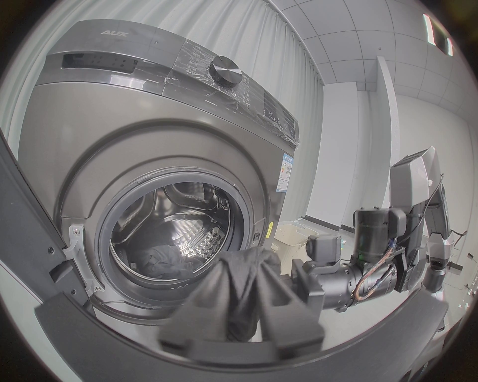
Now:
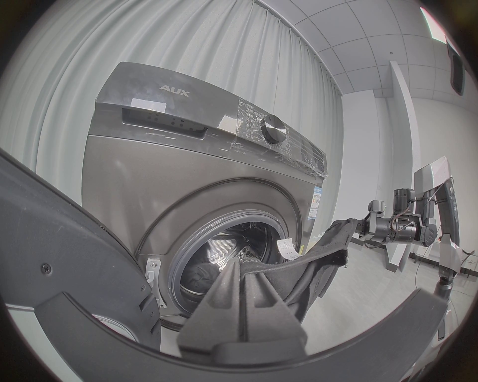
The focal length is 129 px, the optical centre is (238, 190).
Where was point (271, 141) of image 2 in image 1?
[222, 83]
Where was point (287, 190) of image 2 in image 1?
[246, 148]
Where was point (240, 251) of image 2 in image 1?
[207, 234]
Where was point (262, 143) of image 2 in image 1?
[207, 82]
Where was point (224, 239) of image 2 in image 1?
[189, 219]
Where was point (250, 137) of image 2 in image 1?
[191, 73]
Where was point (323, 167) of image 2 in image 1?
[294, 133]
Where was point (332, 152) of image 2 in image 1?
[309, 138]
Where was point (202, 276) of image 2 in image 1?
[159, 259]
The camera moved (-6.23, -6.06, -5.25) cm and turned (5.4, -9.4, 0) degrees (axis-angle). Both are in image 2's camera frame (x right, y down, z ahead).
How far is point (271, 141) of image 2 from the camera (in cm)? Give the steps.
Match in image 1: (222, 83)
Lens distortion: too large to triangulate
Depth ≈ 23.8 cm
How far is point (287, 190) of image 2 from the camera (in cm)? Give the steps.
Match in image 1: (246, 148)
Lens distortion: small
Without the rotation = (246, 148) rotated by (-5.4, 9.4, 0) degrees = (267, 160)
Parallax in y = 160 - 190 = -30 px
Pixels from centre = 160 - 190 = -30 px
Depth = (focal length · move down - pixels from centre · move ahead) / parallax = (129 · (-6.06) - (-30) · (-5.25)) / (-30) = (-781.74 - 157.5) / (-30) = -939.24 / (-30) = 31.3 cm
